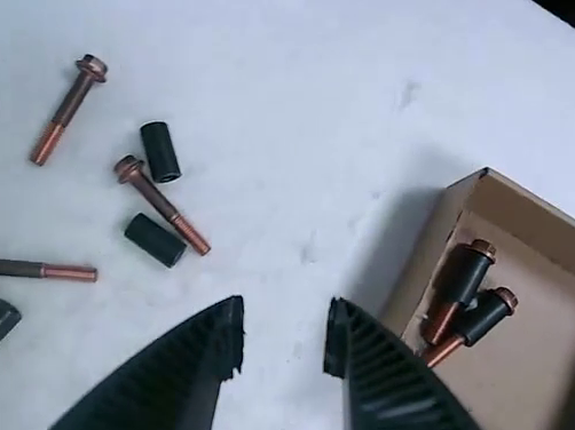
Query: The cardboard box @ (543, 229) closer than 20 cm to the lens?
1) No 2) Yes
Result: 1
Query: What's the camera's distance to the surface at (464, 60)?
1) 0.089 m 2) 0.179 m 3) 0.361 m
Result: 3
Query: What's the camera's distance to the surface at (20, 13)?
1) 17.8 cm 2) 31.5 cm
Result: 2
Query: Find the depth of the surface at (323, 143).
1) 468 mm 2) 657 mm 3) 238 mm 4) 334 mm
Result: 4
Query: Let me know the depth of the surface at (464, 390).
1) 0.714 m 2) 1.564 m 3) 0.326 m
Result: 3
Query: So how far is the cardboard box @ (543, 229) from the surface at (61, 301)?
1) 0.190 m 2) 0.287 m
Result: 2
